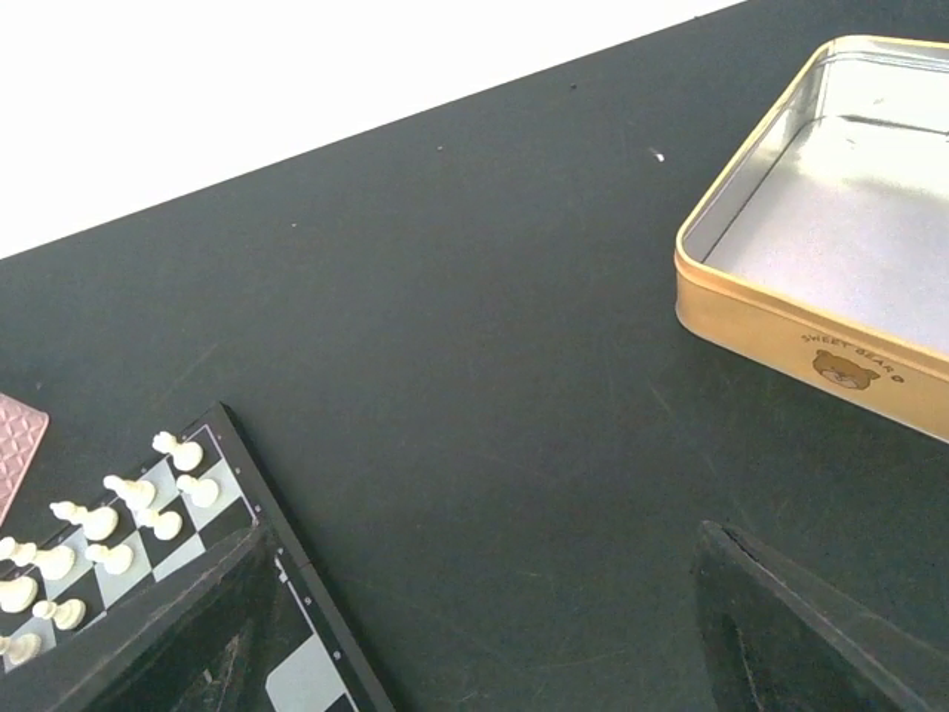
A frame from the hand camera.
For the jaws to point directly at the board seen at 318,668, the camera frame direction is down.
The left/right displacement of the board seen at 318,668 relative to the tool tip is seven centimetres left.
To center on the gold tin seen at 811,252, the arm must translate right.
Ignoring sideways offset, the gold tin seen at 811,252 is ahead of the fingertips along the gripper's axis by twenty-four centimetres.
